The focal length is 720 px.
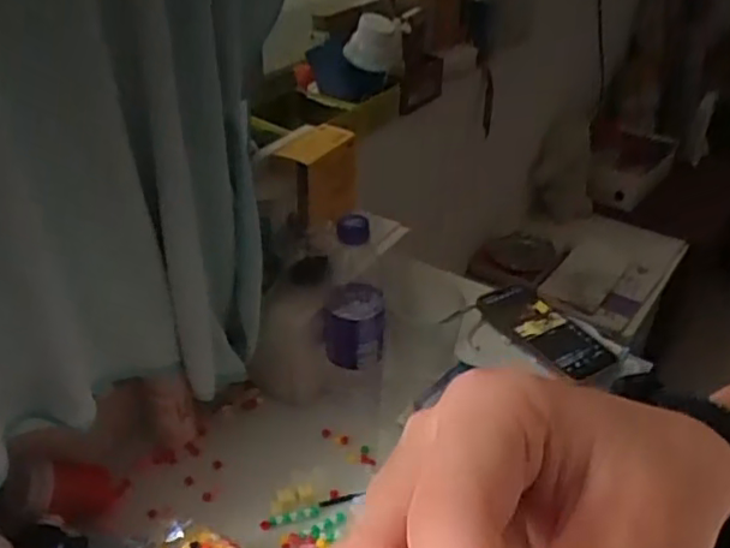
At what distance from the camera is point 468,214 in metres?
1.784

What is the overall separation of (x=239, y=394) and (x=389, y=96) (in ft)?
1.695

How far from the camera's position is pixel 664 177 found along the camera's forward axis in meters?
1.867

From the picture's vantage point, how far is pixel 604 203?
175.7cm

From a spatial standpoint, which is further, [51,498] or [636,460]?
[51,498]

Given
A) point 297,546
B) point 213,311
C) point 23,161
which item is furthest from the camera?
point 213,311

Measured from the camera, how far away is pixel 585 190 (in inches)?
68.35

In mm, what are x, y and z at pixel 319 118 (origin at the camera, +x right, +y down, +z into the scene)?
(-62, -211, 1000)

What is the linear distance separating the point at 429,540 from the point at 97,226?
509mm

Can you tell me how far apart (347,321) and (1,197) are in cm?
34.3

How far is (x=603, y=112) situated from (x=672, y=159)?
0.991 feet

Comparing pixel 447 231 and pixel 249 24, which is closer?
pixel 249 24

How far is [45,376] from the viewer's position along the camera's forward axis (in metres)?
0.562

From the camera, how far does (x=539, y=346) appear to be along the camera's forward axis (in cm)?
79.8

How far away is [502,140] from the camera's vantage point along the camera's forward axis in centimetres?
156.1

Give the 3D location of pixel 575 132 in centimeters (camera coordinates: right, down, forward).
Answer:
(50.1, -33.3, 174.5)

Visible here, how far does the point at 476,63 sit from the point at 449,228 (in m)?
0.602

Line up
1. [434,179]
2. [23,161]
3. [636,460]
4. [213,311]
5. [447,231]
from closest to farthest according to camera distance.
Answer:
[636,460]
[23,161]
[213,311]
[434,179]
[447,231]

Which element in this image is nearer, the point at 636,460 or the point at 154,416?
the point at 636,460

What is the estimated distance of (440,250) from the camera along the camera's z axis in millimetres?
1859

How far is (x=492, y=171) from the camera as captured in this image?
64.93 inches

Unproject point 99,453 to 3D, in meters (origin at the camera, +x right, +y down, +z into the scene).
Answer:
(-0.256, 0.173, 0.674)

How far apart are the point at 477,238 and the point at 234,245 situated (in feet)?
4.115
